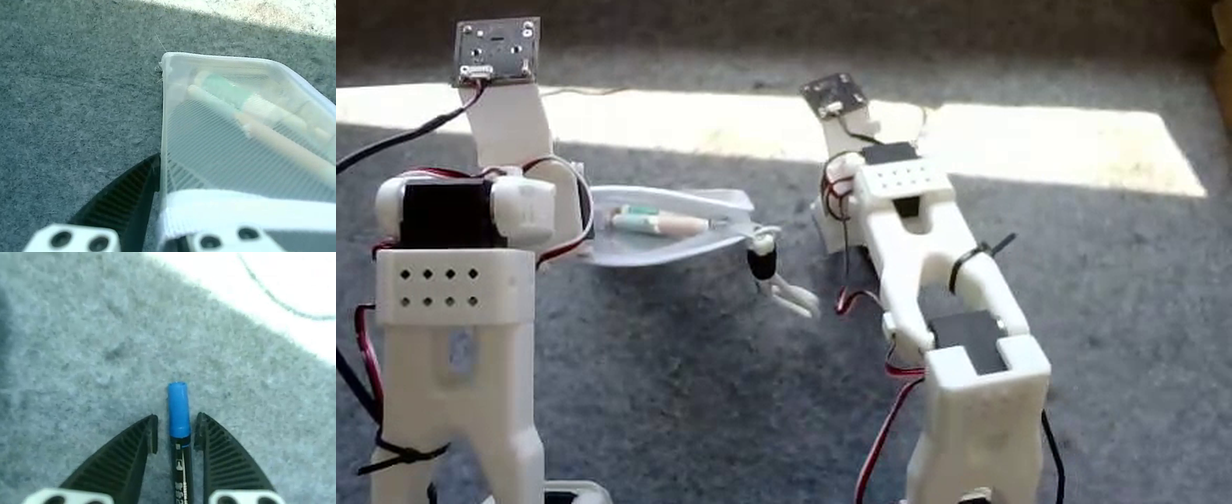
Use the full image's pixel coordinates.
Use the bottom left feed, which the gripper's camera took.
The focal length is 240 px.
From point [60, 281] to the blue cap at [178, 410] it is 7.8 cm.
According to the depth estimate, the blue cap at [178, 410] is 11.2 cm from the camera.
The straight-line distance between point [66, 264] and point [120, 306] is 2.9 cm.
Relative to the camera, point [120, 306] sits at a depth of 10.7 cm.
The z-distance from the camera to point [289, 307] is 10.8 cm.
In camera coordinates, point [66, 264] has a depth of 10.3 cm.
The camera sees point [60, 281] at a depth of 10.5 cm.
